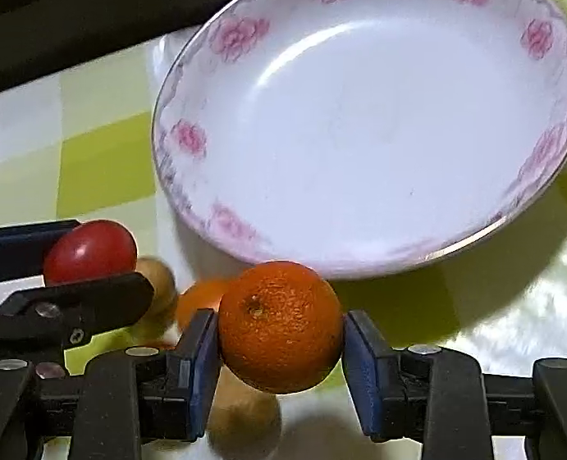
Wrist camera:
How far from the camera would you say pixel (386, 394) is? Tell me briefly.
From the viewpoint of this photo, pixel (386, 394) is 10.0 centimeters away.
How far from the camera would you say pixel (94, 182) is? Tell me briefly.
From the viewpoint of this photo, pixel (94, 182) is 29.6 centimeters away.
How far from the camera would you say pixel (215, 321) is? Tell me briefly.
From the viewpoint of this photo, pixel (215, 321) is 13.6 centimeters away.
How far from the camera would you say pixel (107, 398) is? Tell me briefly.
From the viewpoint of this photo, pixel (107, 398) is 8.2 centimeters away.
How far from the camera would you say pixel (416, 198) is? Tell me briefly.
From the viewpoint of this photo, pixel (416, 198) is 23.4 centimeters away.
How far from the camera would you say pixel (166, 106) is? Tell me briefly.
From the viewpoint of this photo, pixel (166, 106) is 26.4 centimeters away.
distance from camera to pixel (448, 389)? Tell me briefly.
From the viewpoint of this photo, pixel (448, 389) is 8.6 centimeters away.
